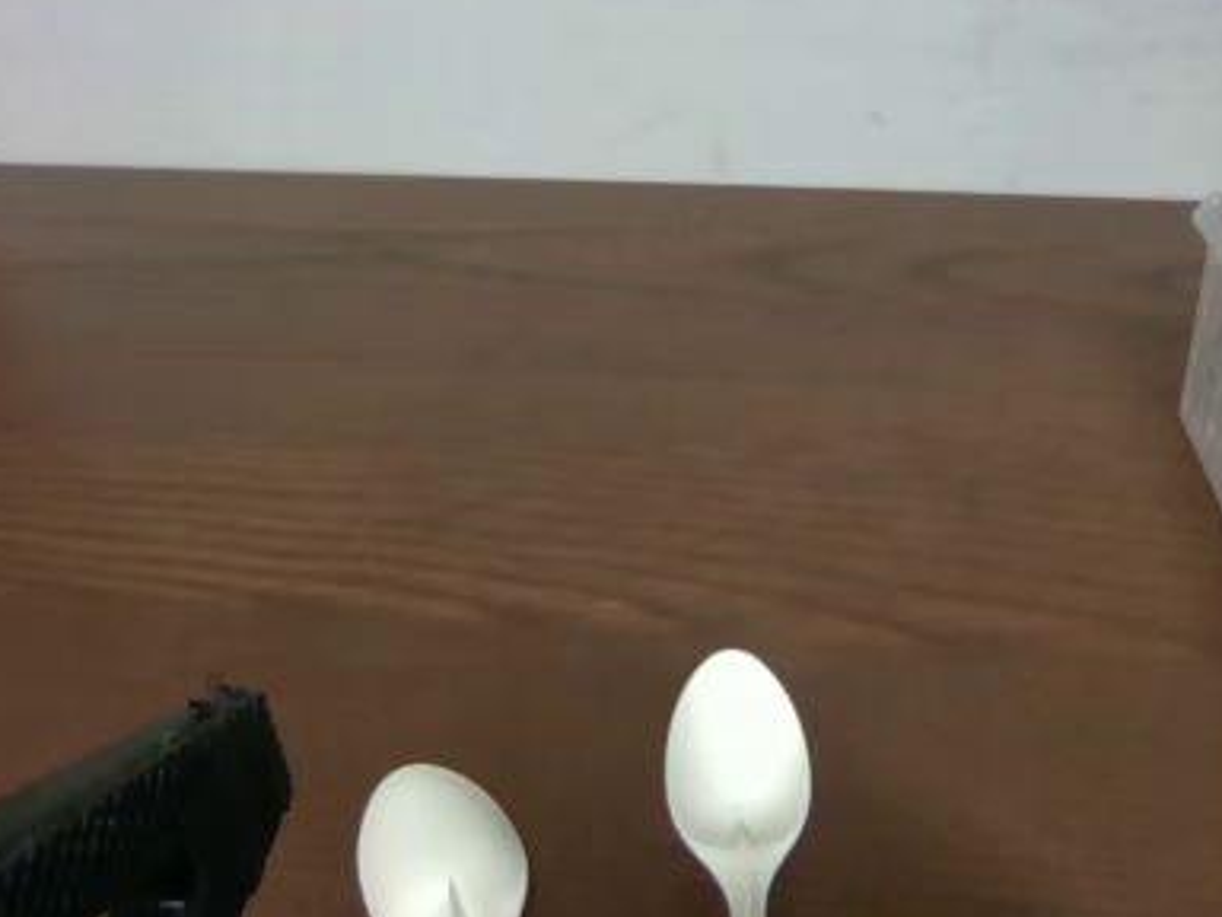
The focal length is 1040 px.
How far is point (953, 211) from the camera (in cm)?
58.0
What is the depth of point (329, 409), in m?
0.415
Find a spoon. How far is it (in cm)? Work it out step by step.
Pixel: (733, 733)
Edge pixels: (669, 800), (809, 800)
Size in pixels = 809 - 669 = 140 px
Actual size ~ 3.5 cm
Distance = focal length * actual size / size in pixels = 1040 * 3.5 / 140 = 26.0 cm
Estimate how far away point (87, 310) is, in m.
0.480
